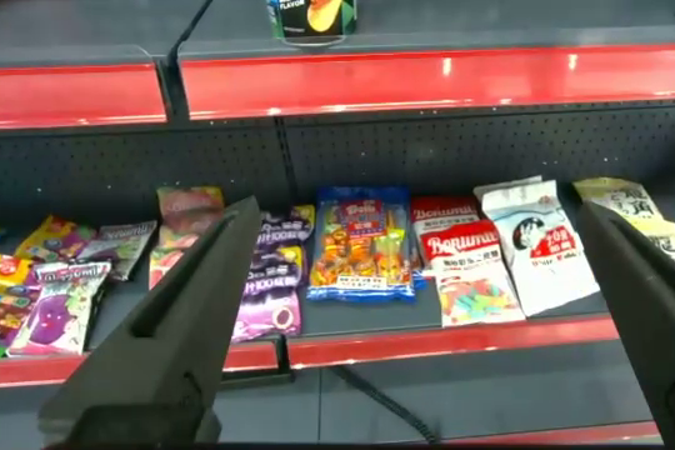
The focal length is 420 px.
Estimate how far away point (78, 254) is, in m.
0.701
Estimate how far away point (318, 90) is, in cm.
29.7
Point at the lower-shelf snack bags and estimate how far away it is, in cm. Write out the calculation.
Pixel: (365, 244)
Edges: (315, 243), (410, 243)
Size in the image = 410 - 315 = 95 px
Real size ~ 15.5 cm
Distance from the camera = focal length * real size / size in the image = 420 * 15.5 / 95 = 68.5 cm
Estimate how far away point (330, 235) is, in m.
0.684
